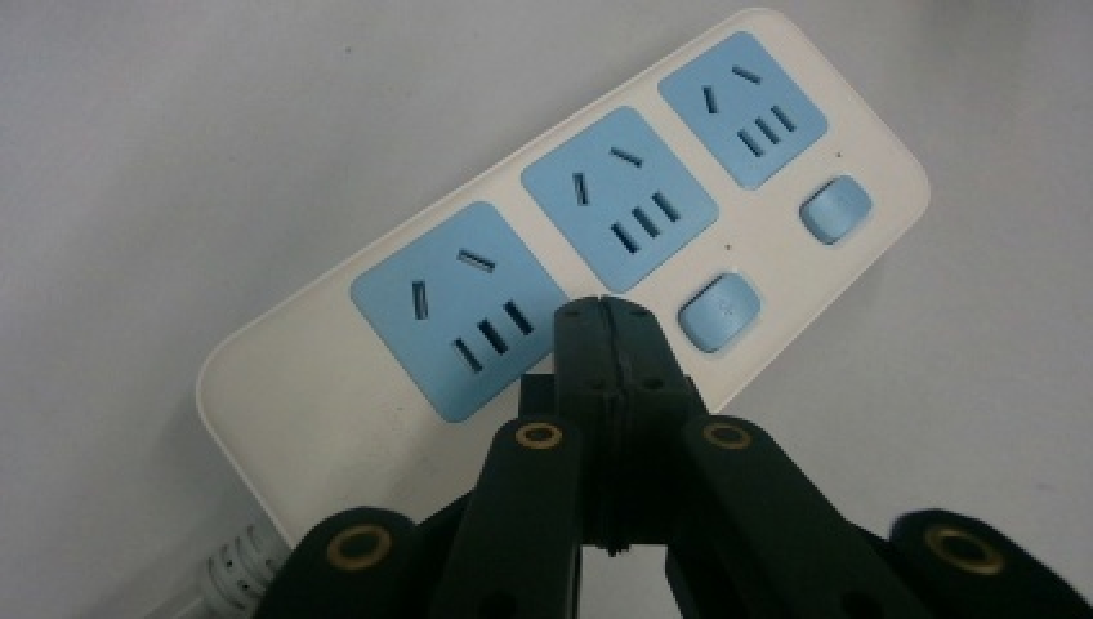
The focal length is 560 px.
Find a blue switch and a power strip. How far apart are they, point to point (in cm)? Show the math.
Blue switch: pixel (717, 313), depth ~ 12.0 cm
Power strip: pixel (715, 197), depth ~ 12.8 cm
Gap in the image plane ~ 2.7 cm
Depth gap = 12.8 - 12.0 = 0.8 cm
Total distance = sqrt(gap in the image plane**2 + depth gap**2) = sqrt(2.7**2 + 0.8**2) = 2.8 cm
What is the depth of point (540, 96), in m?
0.161
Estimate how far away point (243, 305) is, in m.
0.134
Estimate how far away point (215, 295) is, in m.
0.133
